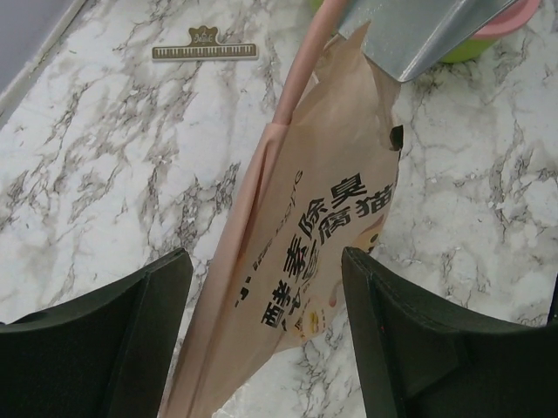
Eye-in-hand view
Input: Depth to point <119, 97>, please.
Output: approx. 46.1 cm
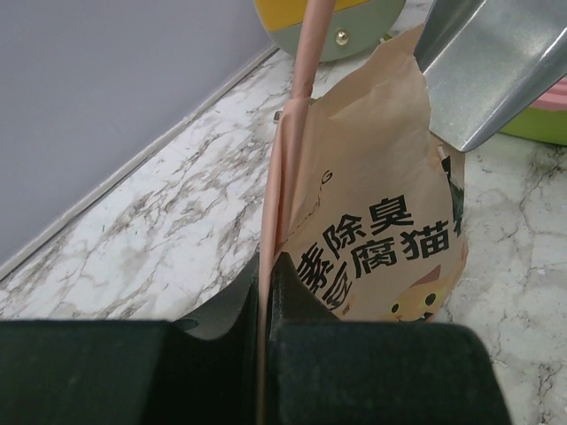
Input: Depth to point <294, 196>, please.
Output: approx. 11.9 cm
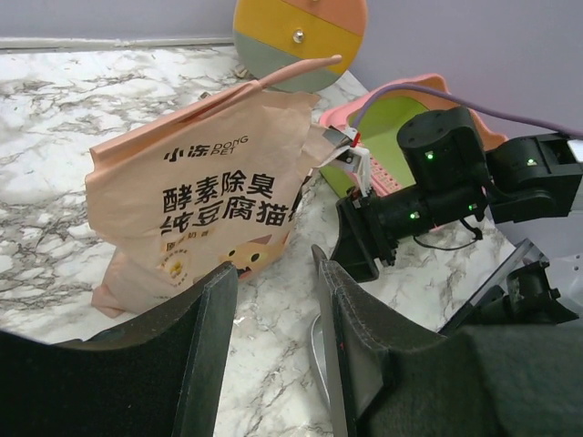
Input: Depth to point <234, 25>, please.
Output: approx. 63.1 cm
